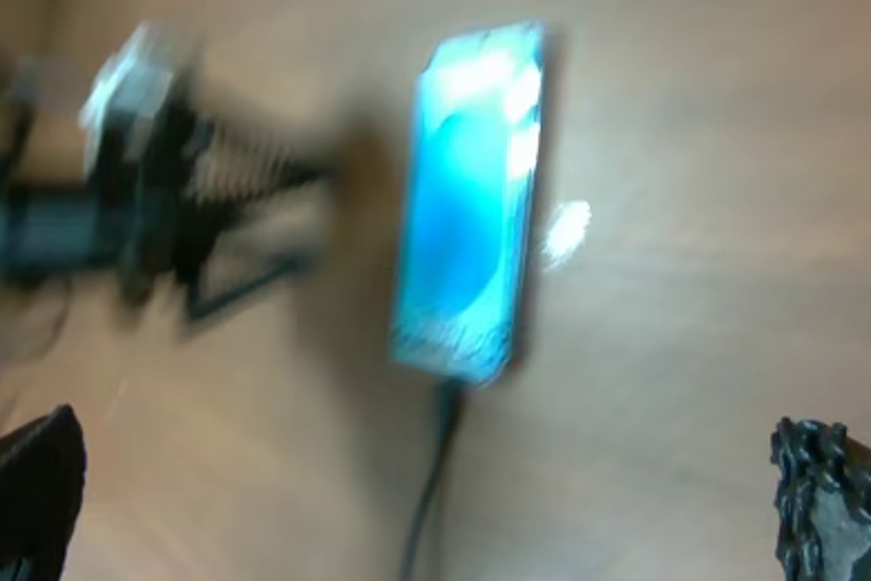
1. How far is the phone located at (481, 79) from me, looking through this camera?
32.5 centimeters.
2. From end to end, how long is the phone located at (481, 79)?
15.7 centimeters.
